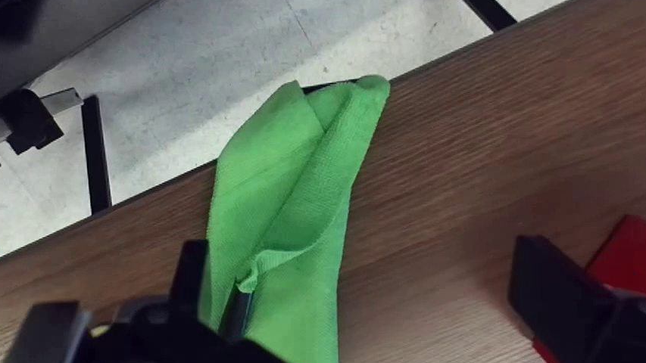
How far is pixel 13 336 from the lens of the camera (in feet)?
1.21

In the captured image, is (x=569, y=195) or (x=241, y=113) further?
(x=241, y=113)

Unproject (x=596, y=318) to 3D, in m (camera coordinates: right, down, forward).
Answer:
(0.063, 0.032, 0.134)

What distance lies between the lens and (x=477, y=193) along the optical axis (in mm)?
374

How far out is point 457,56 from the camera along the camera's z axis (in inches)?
13.71

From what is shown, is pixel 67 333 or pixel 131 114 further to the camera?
pixel 131 114

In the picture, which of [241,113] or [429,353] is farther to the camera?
[241,113]

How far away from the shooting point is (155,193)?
352 millimetres

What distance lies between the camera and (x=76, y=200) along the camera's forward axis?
41.82 inches

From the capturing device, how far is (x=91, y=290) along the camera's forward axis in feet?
1.20

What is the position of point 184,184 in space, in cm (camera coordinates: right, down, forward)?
(-8.9, 0.2, 35.1)

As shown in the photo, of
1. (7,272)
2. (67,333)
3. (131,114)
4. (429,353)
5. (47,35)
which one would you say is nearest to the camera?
(67,333)

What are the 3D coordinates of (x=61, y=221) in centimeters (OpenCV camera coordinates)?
(-52.6, 8.1, 107.5)

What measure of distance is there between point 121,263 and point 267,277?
0.10m

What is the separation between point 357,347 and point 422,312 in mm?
53

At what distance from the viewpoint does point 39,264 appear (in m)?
0.36

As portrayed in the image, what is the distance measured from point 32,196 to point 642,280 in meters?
1.04

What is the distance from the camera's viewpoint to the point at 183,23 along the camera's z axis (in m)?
0.95

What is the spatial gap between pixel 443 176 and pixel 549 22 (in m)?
0.11

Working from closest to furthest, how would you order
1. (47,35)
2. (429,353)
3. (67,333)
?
(67,333)
(47,35)
(429,353)

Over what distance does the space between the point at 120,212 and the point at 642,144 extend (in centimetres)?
33.7

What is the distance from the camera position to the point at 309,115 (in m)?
0.32

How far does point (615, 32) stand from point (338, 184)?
0.615 ft
